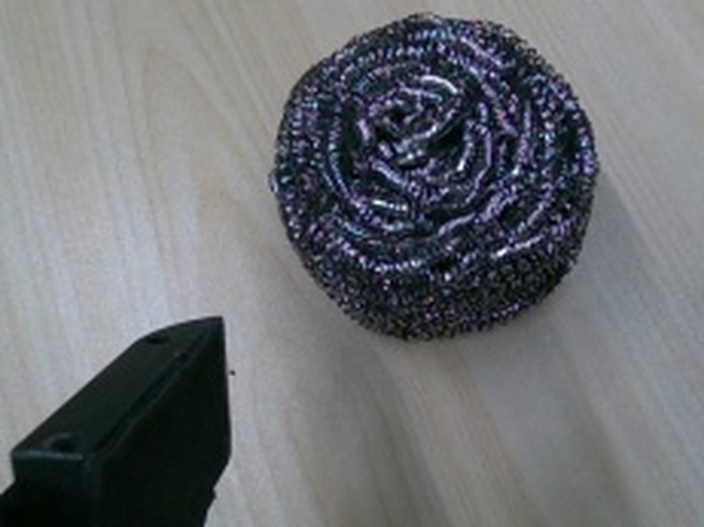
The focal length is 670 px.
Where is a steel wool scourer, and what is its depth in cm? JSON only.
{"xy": [434, 175], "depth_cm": 11.0}
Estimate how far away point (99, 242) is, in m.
0.152
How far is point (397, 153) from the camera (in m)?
0.111
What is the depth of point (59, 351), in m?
0.145
